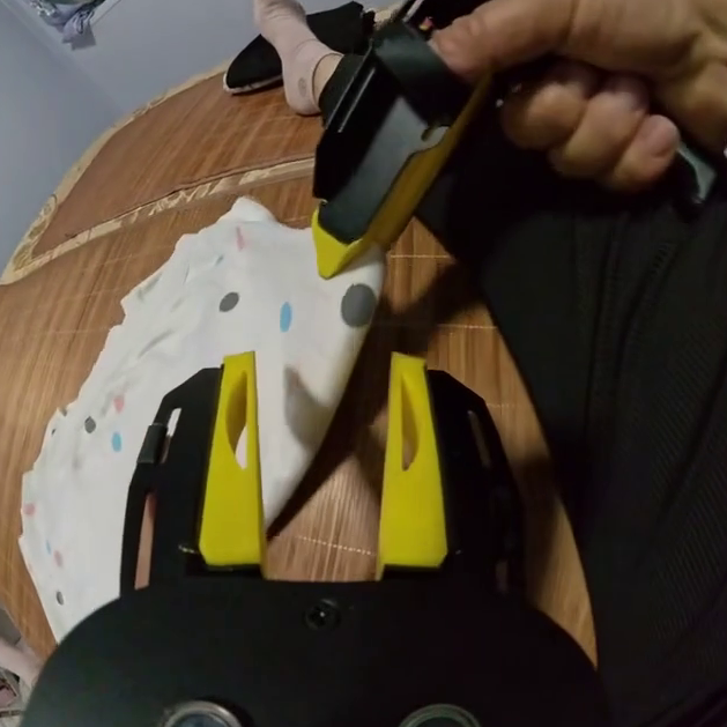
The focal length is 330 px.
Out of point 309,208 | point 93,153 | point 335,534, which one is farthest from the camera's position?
point 93,153

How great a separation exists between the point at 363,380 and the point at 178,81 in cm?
185.2

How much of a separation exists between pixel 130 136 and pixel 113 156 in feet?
0.422

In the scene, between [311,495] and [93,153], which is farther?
[93,153]

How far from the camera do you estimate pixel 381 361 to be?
35.6cm

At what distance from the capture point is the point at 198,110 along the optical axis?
2.642ft

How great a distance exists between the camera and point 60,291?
63.5cm

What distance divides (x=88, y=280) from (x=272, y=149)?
54.1cm

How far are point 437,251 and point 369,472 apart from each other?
270 millimetres

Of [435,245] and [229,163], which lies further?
[229,163]

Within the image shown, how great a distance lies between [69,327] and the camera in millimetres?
556

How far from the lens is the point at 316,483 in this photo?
324 mm

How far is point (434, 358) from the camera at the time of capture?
0.346 m

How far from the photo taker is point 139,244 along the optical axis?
574 millimetres

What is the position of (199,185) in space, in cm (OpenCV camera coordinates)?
(-34.7, -38.9, 58.7)

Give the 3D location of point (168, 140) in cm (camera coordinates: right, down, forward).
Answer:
(-59.9, -71.6, 76.9)

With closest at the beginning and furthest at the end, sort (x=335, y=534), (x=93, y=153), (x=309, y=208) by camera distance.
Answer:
(x=335, y=534), (x=309, y=208), (x=93, y=153)

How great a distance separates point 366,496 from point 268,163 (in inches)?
23.57

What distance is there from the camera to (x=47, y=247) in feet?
2.674

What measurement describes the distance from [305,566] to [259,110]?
3.137ft

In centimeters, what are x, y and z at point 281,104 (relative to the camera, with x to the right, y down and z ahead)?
(-18.5, -64.5, 64.2)

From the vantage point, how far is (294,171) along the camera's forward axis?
512 millimetres
